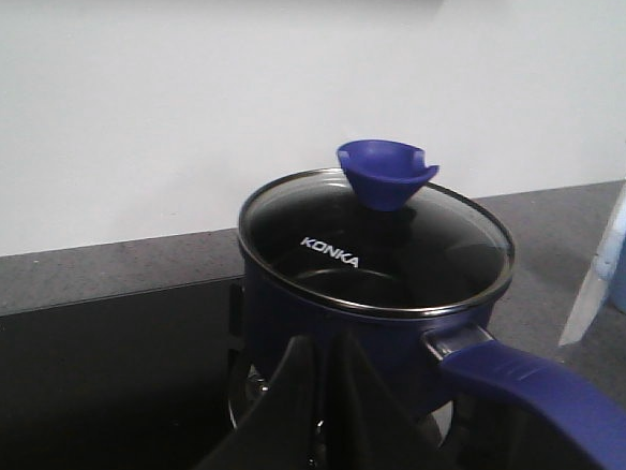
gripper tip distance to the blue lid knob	17.3 cm
